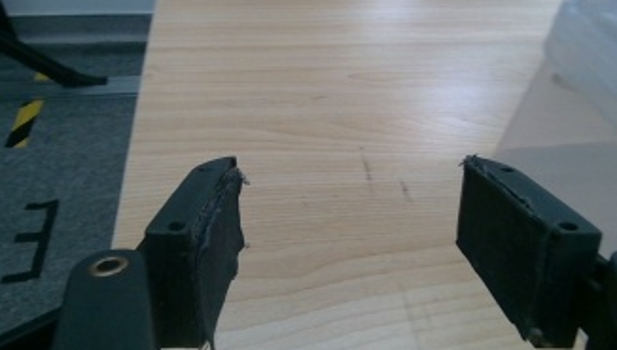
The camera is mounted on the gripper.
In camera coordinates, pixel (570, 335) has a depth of 75 mm.
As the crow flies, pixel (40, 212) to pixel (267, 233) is 897 mm.
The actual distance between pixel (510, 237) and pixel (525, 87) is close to 306 mm.
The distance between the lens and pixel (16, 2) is 1251 mm.
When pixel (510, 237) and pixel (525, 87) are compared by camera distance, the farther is pixel (525, 87).
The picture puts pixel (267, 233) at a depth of 230 mm.
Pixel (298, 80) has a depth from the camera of 321 mm.
